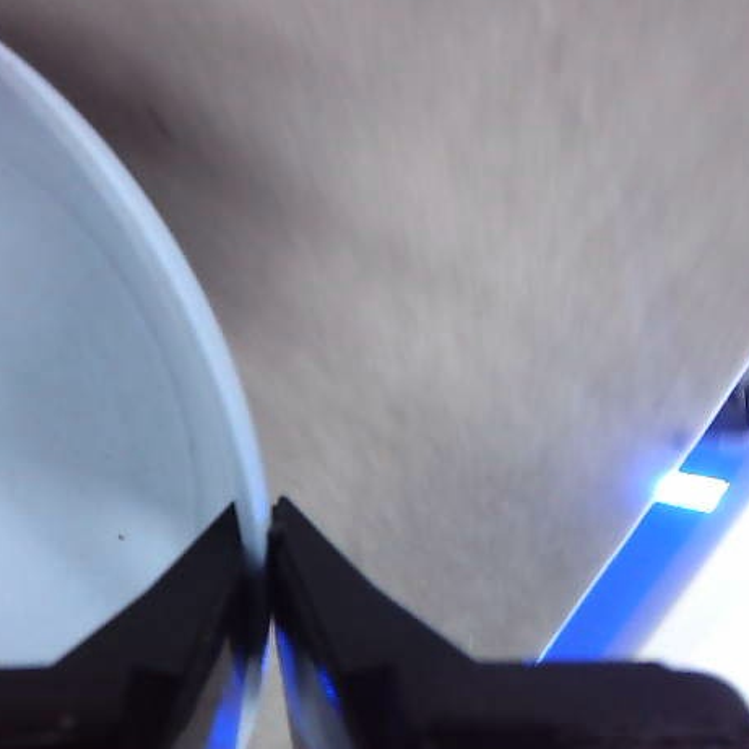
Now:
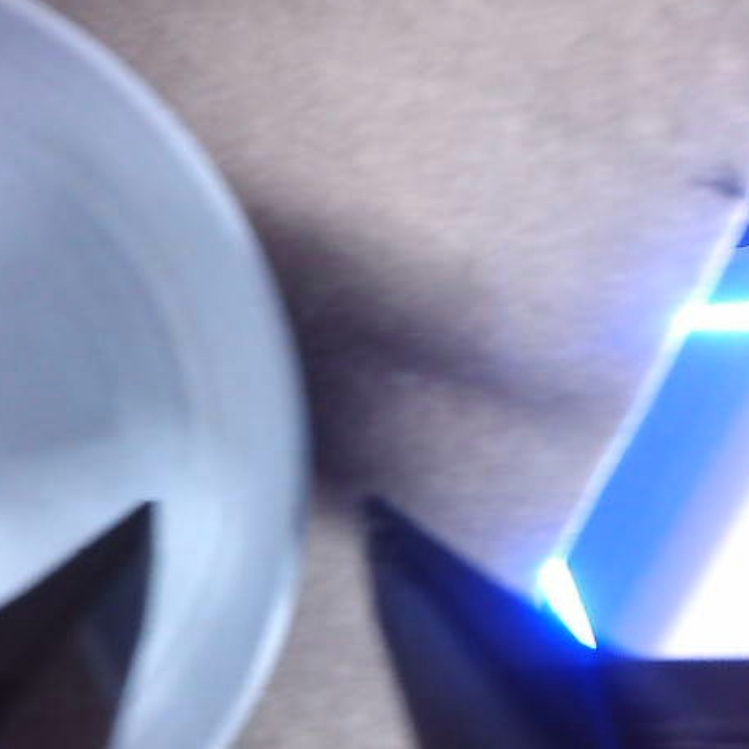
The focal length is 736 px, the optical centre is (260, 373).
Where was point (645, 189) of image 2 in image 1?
[639, 441]
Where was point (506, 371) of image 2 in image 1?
[558, 516]
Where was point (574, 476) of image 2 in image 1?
[585, 577]
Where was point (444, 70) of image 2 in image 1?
[550, 364]
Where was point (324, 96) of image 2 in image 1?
[489, 363]
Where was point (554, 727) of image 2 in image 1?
on the gripper
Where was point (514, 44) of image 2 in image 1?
[586, 360]
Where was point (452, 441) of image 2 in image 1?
[525, 547]
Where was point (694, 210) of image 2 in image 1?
[661, 455]
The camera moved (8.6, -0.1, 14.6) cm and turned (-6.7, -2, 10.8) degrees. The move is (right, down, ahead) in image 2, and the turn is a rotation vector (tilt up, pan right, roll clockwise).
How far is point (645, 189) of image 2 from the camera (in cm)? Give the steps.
Same point in image 1: (639, 441)
Lens distortion: small
Without the rotation = (639, 441) rotated by (6.7, 2, -10.8) degrees = (671, 280)
Disparity in y = 280 - 189 = 91 px
Pixels from centre = 280 - 373 = -93 px
Depth = (focal length × move down - pixels from centre × move ahead) / disparity = (736 × (-0.1) - (-93) × 14.6) / 91 = (-73.6 - (-1357.8)) / 91 = 1284.2 / 91 = 14.1 cm
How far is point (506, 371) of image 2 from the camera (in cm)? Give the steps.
Same point in image 1: (558, 516)
Lens distortion: small
Without the rotation = (558, 516) rotated by (6.7, 2, -10.8) degrees = (598, 370)
Disparity in x = 598 - 506 = 92 px
Pixels from centre = 598 - 260 = 338 px
Depth = (focal length × move right - pixels from centre × move ahead) / disparity = (736 × 8.6 - 338 × 14.6) / 92 = (6329.6 - 4934.8) / 92 = 1394.8 / 92 = 15.2 cm
